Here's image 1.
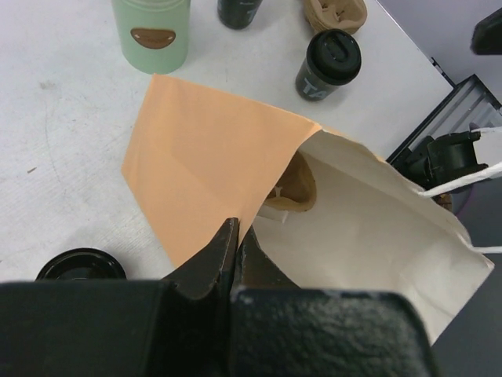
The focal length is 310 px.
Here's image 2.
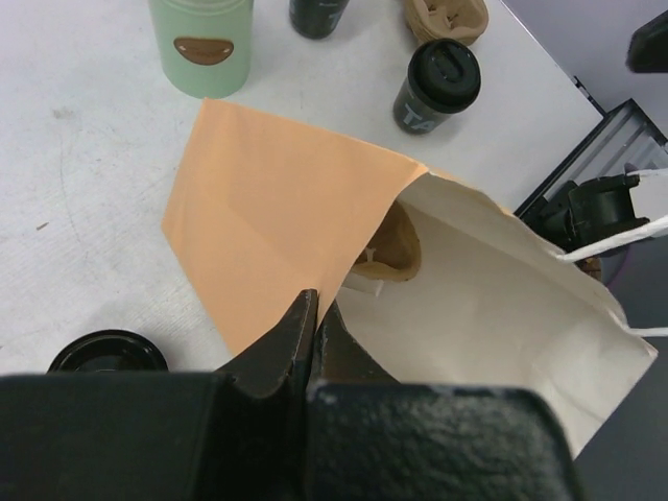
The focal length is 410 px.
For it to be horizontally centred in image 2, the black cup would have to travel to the left.
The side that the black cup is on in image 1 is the right.
